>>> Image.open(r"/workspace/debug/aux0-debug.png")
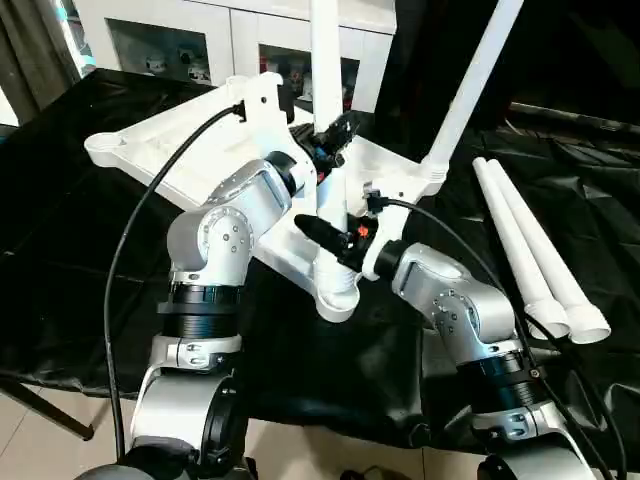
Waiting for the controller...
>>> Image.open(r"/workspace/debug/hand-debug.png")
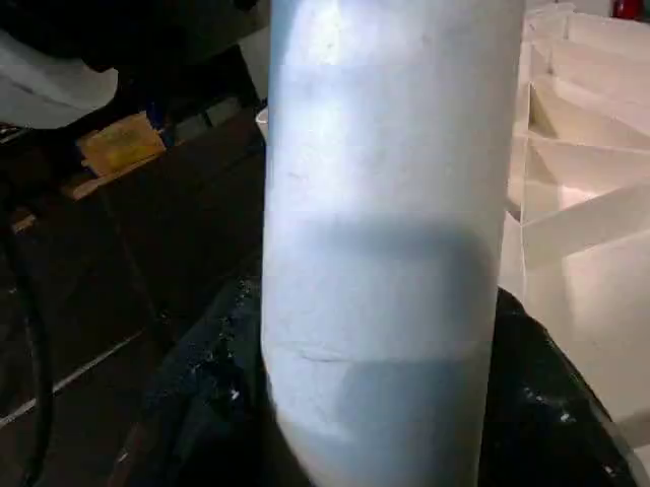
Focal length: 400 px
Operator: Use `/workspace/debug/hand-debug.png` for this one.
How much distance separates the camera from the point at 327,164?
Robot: 0.061 m.
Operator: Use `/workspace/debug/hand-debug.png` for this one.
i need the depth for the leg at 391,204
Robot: 0.060 m.
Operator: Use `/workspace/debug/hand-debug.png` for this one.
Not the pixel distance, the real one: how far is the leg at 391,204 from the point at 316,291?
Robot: 0.018 m.
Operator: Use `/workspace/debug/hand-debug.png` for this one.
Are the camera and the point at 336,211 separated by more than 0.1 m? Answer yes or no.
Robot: No.
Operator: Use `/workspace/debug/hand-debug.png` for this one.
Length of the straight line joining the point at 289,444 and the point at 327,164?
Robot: 0.049 m.
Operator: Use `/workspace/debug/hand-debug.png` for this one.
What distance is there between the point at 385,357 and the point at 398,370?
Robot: 0.003 m.
